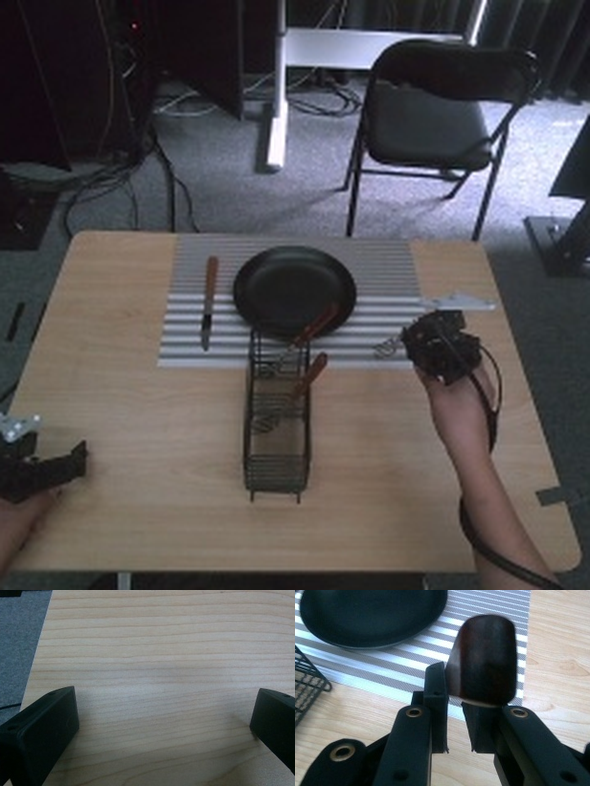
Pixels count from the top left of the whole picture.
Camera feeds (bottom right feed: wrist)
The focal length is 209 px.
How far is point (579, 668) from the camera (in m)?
0.277
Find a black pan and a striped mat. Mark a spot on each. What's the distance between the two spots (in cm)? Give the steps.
Black pan: at (372, 600), depth ≈ 32.3 cm
Striped mat: at (498, 600), depth ≈ 33.9 cm
Gap in the image plane ≈ 20.2 cm
Depth gap = 33.9 - 32.3 = 1.6 cm
Distance = √(gap in the image plane² + depth gap²) = √(20.2² + 1.6²) = 20.3 cm
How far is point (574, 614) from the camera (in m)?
0.327
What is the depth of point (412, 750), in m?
0.056
